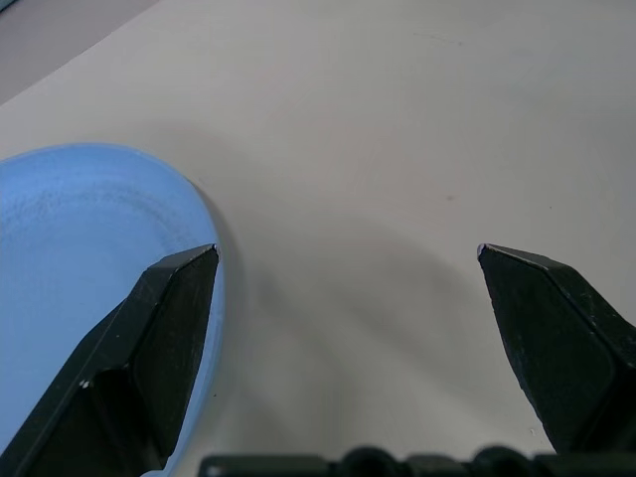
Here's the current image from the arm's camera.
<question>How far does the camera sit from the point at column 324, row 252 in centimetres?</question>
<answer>16.4 cm</answer>
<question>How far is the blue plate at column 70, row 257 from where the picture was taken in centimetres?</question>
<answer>18.9 cm</answer>
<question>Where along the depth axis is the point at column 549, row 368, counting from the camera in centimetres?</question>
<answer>7.5 cm</answer>
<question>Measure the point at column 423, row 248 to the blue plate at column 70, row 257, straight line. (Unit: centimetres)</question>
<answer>16.6 cm</answer>
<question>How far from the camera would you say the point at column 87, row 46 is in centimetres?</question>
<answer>29.9 cm</answer>
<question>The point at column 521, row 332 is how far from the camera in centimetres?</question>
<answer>8.4 cm</answer>
